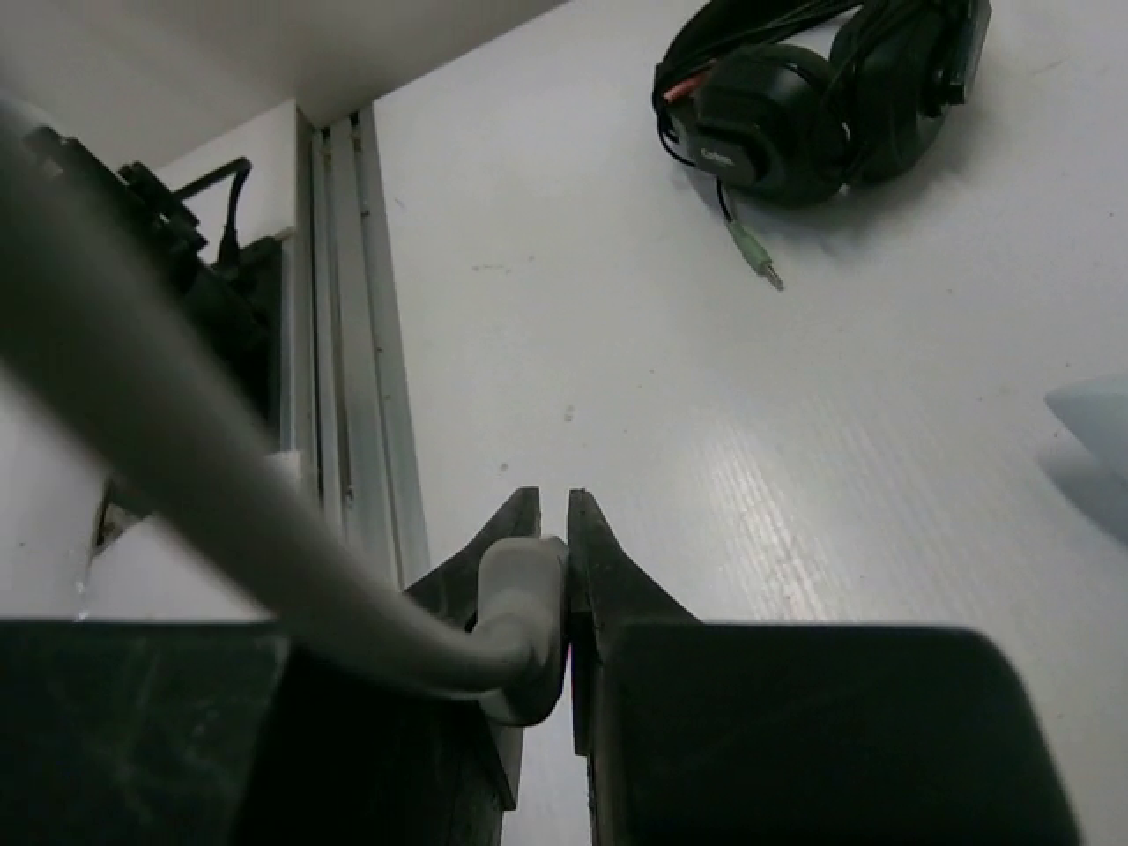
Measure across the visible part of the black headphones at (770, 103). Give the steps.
Actual size ~ 15.4 cm
Edges: (653, 103), (961, 103)
Size in the image = 961 - 653 = 308 px
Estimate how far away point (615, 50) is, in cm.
49.7
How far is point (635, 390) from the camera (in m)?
0.332
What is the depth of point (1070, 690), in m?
0.214
